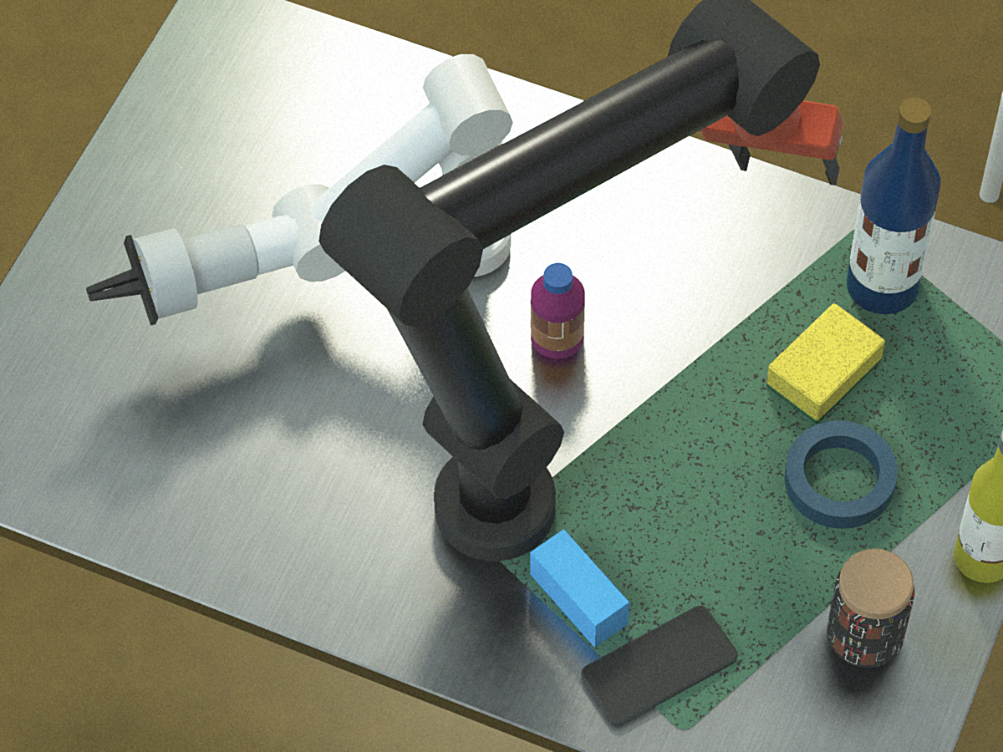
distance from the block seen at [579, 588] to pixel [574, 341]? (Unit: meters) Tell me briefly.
Around 0.30 m, point to point.
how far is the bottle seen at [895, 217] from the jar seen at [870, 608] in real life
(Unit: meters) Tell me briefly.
Best guess: 0.41 m.
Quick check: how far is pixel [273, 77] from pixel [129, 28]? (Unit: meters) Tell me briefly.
Roughly 1.23 m in a straight line.
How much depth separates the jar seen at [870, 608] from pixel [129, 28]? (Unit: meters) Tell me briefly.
Just about 1.65 m.
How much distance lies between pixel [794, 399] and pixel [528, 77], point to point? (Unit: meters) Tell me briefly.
Straight line: 1.46 m.
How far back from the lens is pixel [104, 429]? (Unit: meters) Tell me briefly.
Close to 2.94 m.
